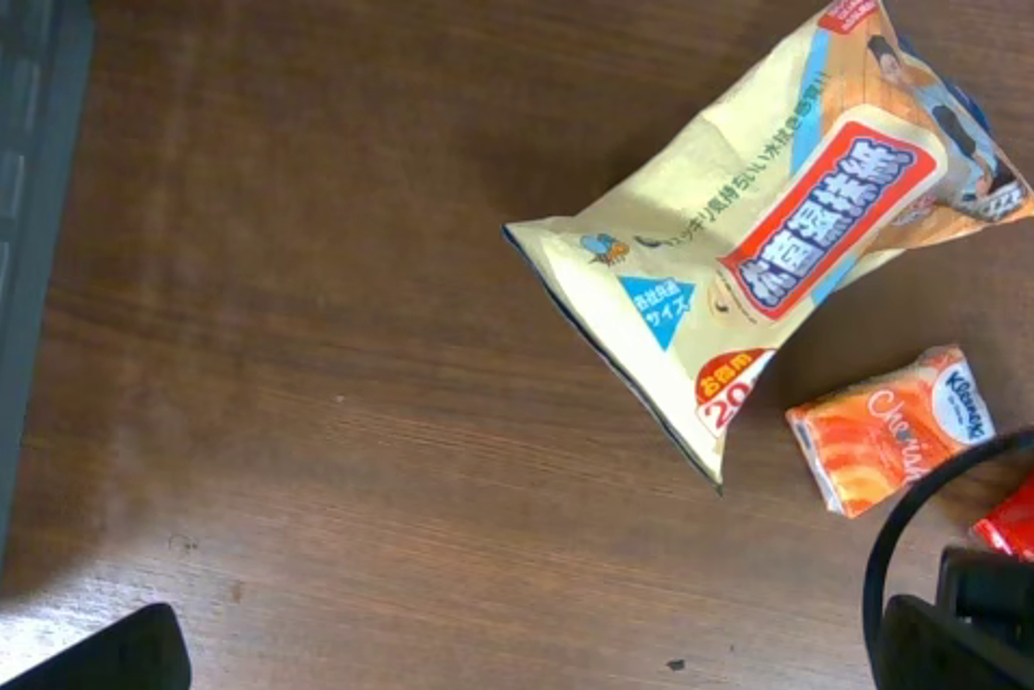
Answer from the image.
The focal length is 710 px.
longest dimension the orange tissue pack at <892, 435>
About 7.6 centimeters
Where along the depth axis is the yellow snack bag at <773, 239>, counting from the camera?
About 28.6 centimeters
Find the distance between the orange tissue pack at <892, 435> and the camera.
About 29.8 centimeters
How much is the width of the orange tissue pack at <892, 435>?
About 4.5 centimeters
